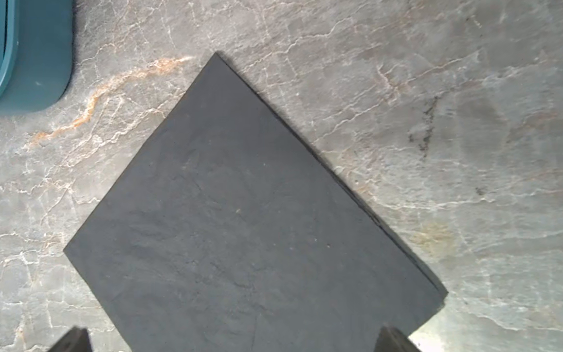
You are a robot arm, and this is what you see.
Given pixel <468, 182> and pixel <13, 210>, return the one closer to the camera.
Answer: Pixel <468, 182>
Between pixel <35, 154> and pixel <355, 64>, what's the distance?
Answer: 10.8 in
Am I right that pixel <355, 64> is closer to the camera than pixel <35, 154>, or not?
Answer: Yes
Estimate the distance between the camera and pixel <329, 296>.
Answer: 8.8 in
What is the distance between the camera and pixel <424, 7>?
Answer: 8.1 in
Length of the straight line joining pixel <329, 296> and pixel <232, 1>?
Answer: 7.6 in
